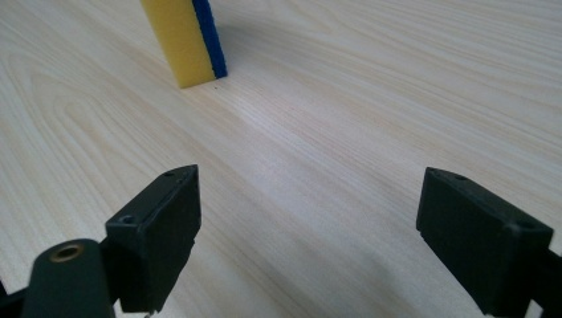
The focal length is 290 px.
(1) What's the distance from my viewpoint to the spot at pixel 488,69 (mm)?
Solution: 179 mm
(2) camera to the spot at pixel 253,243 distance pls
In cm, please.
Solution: 13.0 cm
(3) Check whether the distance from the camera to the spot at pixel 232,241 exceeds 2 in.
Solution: Yes
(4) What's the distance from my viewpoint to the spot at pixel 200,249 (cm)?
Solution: 13.0 cm
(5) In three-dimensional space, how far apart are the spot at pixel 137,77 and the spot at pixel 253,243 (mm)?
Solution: 148 mm
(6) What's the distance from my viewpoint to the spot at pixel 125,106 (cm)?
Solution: 18.5 cm
